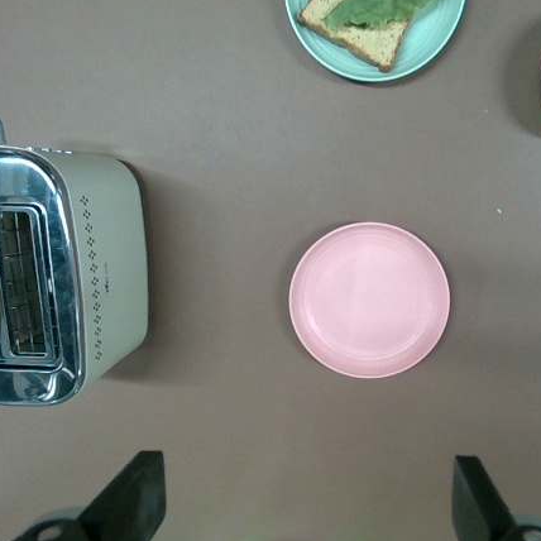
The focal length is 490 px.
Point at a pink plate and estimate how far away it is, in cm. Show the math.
Position in the image: (369, 298)
Edge pixels: (288, 300), (450, 300)
Size in the image = 450 − 288 = 162 px
Actual size ≈ 20.4 cm
Depth = focal length × actual size ÷ size in the image = 490 × 20.4 ÷ 162 = 61.7 cm
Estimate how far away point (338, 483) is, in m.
0.692
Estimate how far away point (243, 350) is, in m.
0.654
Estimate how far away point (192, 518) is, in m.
0.713
